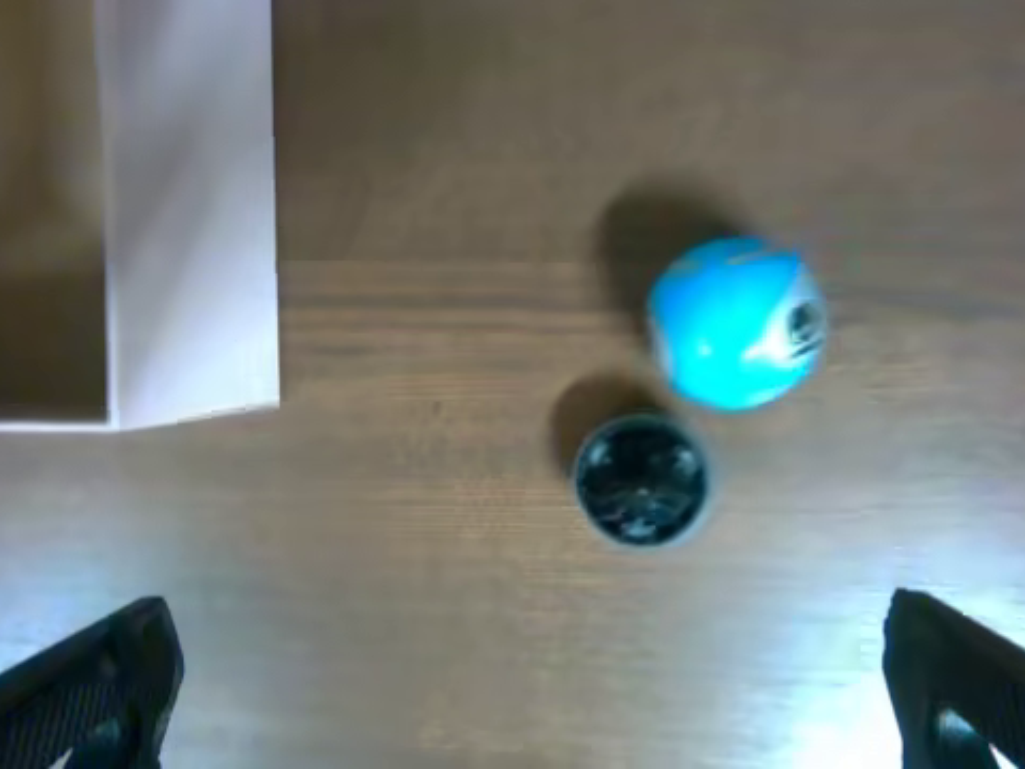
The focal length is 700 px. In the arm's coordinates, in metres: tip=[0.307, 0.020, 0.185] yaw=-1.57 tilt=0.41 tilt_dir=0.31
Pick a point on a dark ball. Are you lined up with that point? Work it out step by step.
Dark ball: pixel (641, 479)
Spot straight below the gripper: (574, 457)
Error right in the image ≈ 0.026 m
Error up in the image ≈ -0.007 m
Image right, in the arm's axes = (cos(yaw), sin(yaw)) = (cos(-1.57), sin(-1.57)) = (0.001, -1.000)
Image up, in the arm's axes = (-sin(yaw), cos(yaw)) = (1.000, 0.001)
Move = error right * image right + error up * image up = 0.026 * (0.001, -1.000) + (-0.007) * (1.000, 0.001) = (-0.007, -0.026) m
New position = tip + move = (0.307, 0.020) + (-0.007, -0.026) = (0.300, -0.006) m
Distance to move = sqrt((-0.007)^2 + (-0.026)^2) = 0.027 m
Lined up (within 0.02 m)? 0.027 >= 0.02, so no
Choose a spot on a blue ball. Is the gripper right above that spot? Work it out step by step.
Blue ball: pixel (737, 321)
Spot straight below the gripper: (574, 457)
Error right in the image ≈ 0.054 m
Error up in the image ≈ 0.050 m
Image right, in the arm's axes = (cos(yaw), sin(yaw)) = (cos(-1.57), sin(-1.57)) = (0.001, -1.000)
Image up, in the arm's axes = (-sin(yaw), cos(yaw)) = (1.000, 0.001)
Move = error right * image right + error up * image up = 0.054 * (0.001, -1.000) + 0.050 * (1.000, 0.001) = (0.050, -0.054) m
New position = tip + move = (0.307, 0.020) + (0.050, -0.054) = (0.357, -0.034) m
Distance to move = sqrt(0.050^2 + (-0.054)^2) = 0.074 m
Lined up (within 0.02 m)? 0.074 >= 0.02, so no
